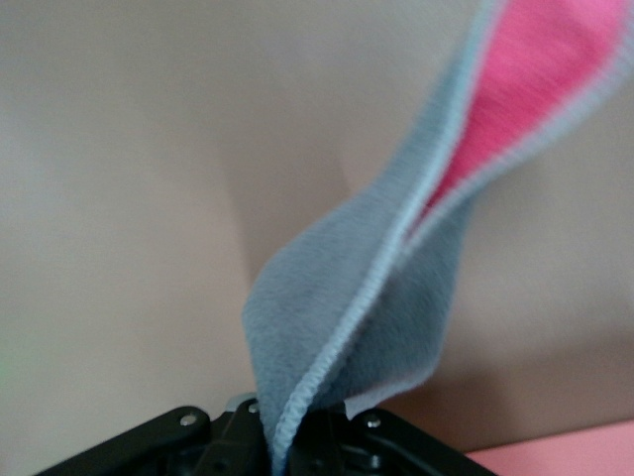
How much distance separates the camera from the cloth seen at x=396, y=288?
18.6 cm
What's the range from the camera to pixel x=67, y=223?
29.4 cm
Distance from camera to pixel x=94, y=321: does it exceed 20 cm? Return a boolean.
true
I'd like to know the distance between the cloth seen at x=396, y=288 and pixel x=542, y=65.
12.8 cm
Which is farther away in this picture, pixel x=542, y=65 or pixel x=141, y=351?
pixel x=141, y=351
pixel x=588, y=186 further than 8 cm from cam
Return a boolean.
true
